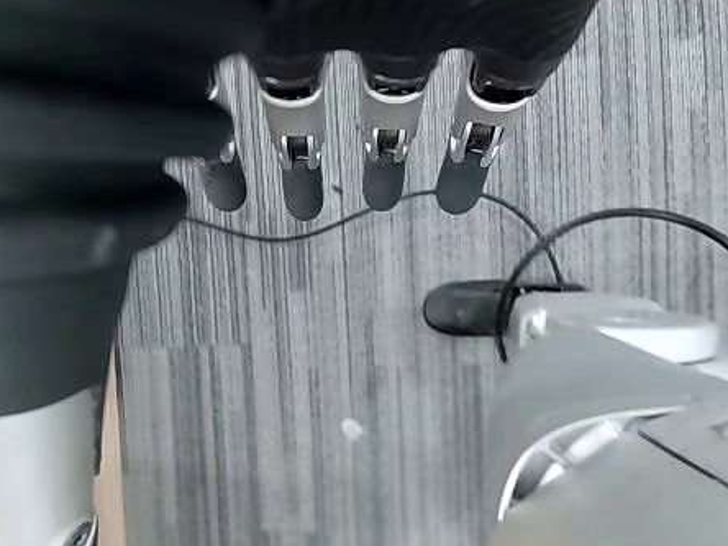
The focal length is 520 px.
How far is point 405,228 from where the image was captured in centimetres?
65.7

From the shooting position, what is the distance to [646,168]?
645 millimetres

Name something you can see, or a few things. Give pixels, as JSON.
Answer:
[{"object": "grey carpet", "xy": [327, 448]}]

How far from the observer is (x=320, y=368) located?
0.655m

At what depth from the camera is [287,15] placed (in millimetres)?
70

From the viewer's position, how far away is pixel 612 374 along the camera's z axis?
23.6cm

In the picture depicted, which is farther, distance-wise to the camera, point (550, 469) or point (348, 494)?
point (348, 494)

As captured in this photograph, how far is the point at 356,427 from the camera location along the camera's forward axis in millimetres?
647

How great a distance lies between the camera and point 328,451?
2.126 feet

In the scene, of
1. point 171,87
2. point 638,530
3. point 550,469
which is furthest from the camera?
point 550,469

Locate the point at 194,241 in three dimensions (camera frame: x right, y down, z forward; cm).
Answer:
(-22.7, -4.2, 67.6)

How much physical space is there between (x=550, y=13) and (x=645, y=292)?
62.3 cm

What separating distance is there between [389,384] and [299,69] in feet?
1.839

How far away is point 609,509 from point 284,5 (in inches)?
5.83

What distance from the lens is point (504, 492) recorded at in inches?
7.00

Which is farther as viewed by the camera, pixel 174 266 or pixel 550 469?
pixel 174 266

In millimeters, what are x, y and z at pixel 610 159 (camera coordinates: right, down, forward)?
(272, -123, 647)

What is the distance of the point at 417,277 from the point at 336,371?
15.4 cm
